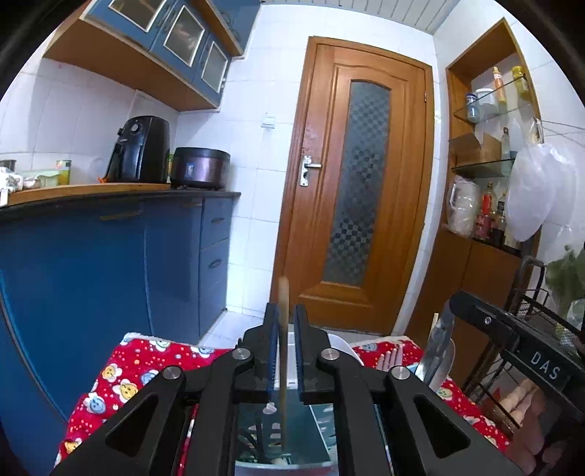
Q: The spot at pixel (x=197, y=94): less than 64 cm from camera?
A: No.
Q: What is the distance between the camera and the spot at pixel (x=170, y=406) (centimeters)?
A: 4.7 cm.
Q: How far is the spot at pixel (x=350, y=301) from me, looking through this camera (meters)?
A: 1.379 m.
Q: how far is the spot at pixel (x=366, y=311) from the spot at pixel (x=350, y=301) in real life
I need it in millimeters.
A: 133 mm.
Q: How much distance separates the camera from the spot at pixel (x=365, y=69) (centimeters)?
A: 102.5 cm.
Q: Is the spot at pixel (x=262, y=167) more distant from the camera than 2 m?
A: No.
